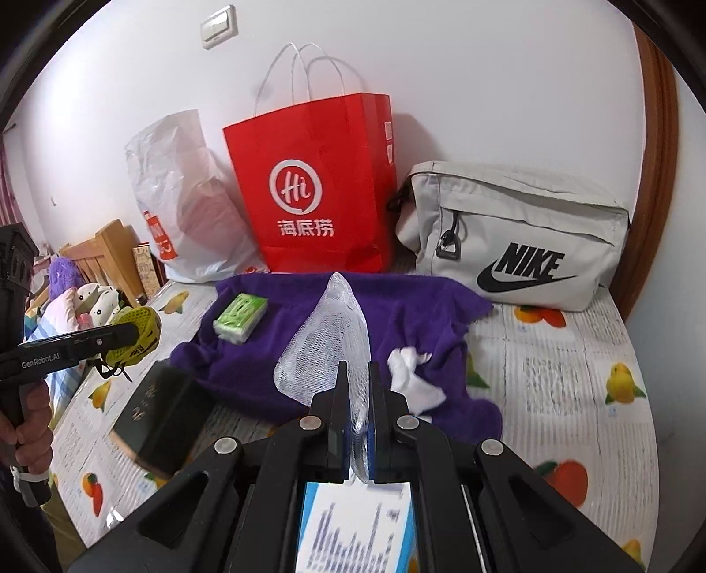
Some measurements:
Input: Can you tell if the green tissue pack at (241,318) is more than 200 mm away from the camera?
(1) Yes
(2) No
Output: 1
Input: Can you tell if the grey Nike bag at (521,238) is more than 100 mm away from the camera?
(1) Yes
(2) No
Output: 1
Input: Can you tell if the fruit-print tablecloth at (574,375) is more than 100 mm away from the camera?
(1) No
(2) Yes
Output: 2
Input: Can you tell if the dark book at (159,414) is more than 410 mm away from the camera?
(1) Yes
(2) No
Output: 2
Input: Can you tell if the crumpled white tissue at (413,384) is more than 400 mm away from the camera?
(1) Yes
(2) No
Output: 2
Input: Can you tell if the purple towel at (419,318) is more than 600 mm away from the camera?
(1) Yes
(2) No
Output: 2
